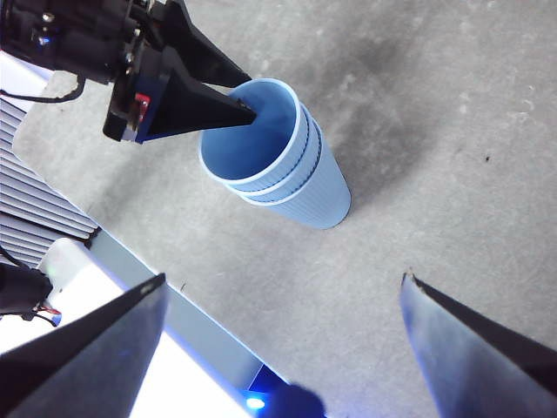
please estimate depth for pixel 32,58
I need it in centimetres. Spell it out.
Twenty-three centimetres
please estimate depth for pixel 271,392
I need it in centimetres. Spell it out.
Thirty-six centimetres
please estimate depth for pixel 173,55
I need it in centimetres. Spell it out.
Twenty-five centimetres
